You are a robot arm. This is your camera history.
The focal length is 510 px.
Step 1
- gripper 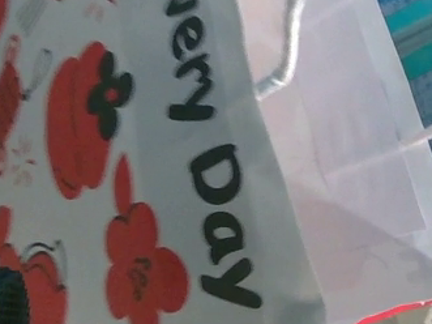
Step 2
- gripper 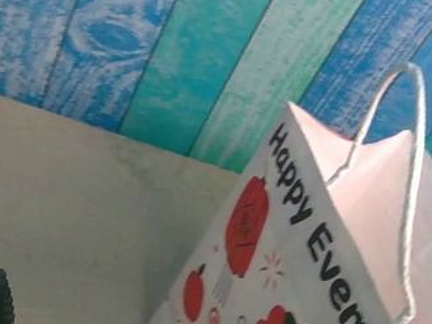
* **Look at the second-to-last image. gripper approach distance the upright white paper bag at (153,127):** 2.7 inches.
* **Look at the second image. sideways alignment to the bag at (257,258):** 0.2 inches right.
